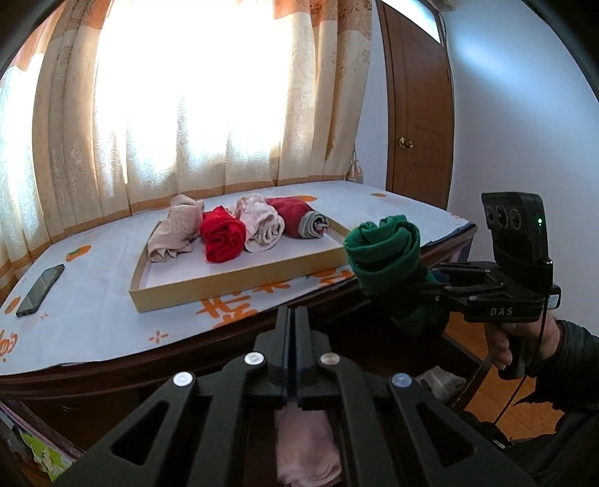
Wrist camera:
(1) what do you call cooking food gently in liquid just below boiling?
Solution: simmering
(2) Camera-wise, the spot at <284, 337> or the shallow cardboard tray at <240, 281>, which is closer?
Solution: the spot at <284, 337>
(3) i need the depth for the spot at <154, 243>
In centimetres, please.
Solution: 29.8 centimetres
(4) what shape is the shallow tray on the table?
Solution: rectangular
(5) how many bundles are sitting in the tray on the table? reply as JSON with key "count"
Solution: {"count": 4}
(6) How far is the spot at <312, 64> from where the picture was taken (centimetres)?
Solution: 57.0 centimetres
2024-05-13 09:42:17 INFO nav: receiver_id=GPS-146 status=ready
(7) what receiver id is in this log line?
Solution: GPS-146
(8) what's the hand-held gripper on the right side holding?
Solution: a rolled green cloth
